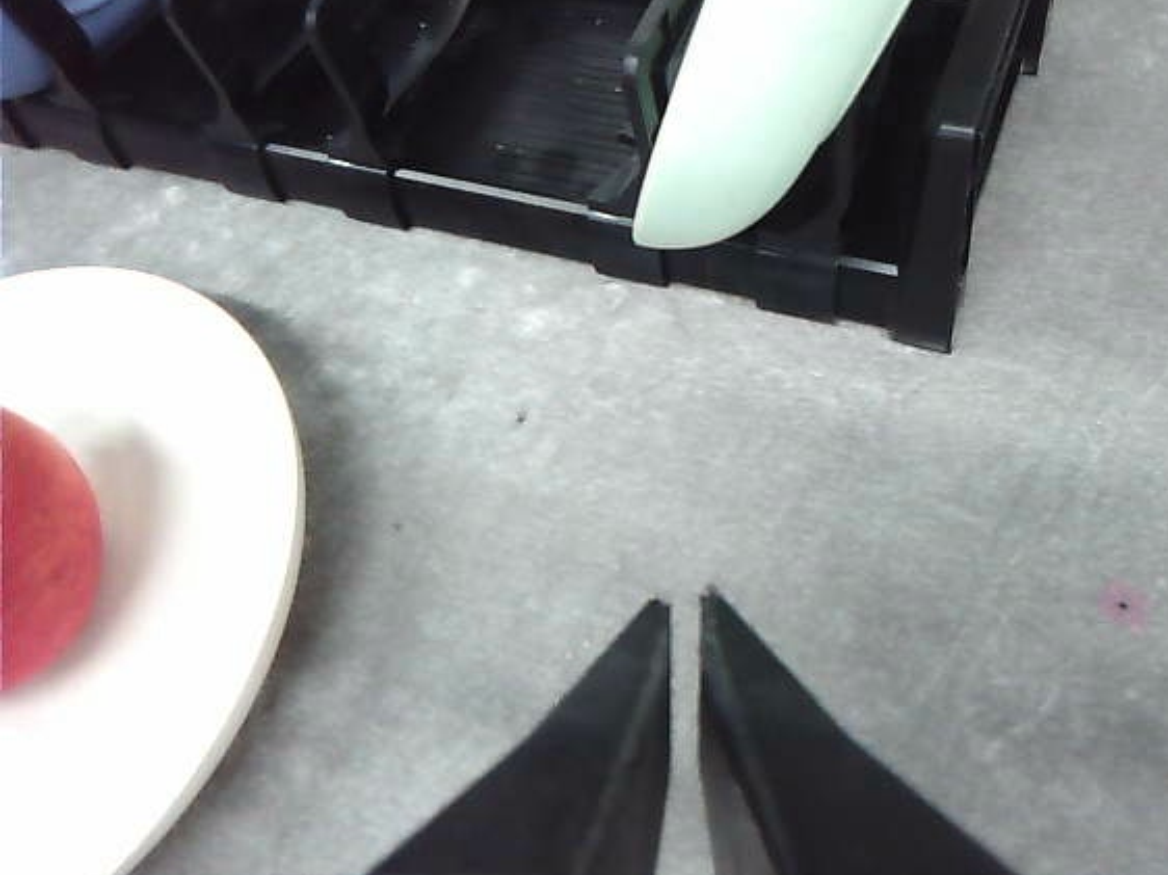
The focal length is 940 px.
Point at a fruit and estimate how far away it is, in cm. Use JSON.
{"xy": [42, 543], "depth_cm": 22.1}
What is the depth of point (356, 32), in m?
0.257
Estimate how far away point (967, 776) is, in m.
0.199
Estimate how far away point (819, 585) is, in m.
0.224
